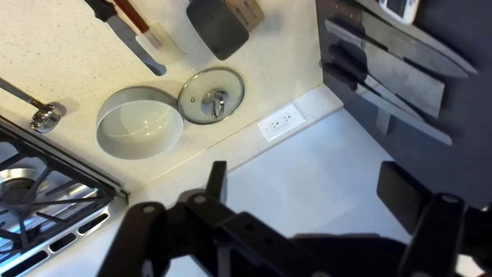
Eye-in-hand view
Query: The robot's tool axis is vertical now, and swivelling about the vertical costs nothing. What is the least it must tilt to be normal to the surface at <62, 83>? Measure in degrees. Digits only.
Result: 0
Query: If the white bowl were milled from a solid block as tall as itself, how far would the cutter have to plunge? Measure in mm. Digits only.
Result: 43
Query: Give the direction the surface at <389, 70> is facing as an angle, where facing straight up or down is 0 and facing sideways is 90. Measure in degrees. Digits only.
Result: 88
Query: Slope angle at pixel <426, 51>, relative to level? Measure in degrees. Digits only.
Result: 88
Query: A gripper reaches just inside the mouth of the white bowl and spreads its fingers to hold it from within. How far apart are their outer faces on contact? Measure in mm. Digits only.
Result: 165
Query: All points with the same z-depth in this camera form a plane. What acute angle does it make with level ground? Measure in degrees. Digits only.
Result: 55
